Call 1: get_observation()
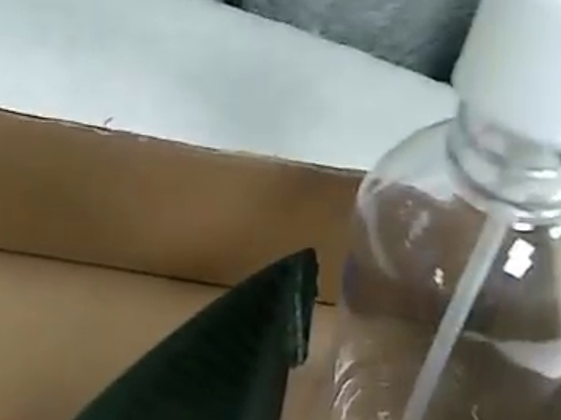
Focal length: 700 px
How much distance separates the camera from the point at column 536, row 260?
10.0 cm
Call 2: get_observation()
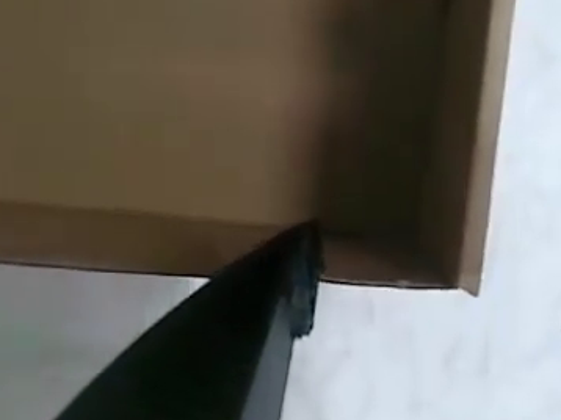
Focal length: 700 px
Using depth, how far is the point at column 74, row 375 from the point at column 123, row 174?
5.5 cm
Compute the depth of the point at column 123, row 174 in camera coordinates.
19.7 cm
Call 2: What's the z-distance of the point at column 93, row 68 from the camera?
19.5 cm
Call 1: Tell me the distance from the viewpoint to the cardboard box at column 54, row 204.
18.3 cm
